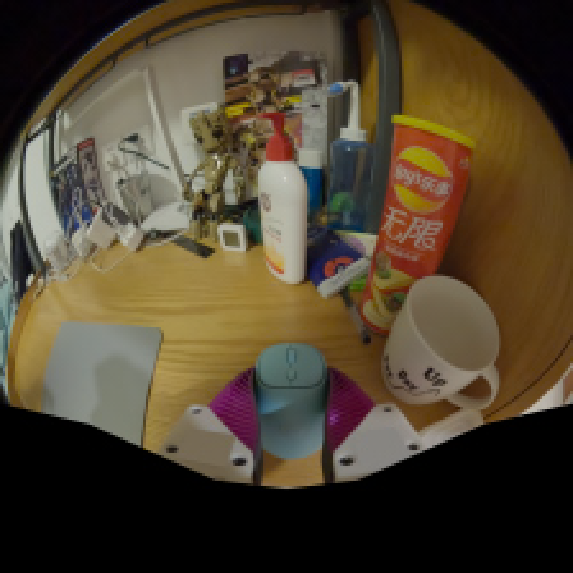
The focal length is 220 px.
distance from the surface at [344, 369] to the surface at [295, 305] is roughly four inches
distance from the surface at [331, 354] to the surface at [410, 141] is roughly eight inches
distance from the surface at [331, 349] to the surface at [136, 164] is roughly twenty-three inches
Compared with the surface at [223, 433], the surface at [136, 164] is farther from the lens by thirteen inches.
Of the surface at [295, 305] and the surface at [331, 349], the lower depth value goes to the surface at [331, 349].
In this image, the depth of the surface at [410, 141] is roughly four inches.
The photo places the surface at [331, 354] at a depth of eight inches.
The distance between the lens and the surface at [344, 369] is eight inches.
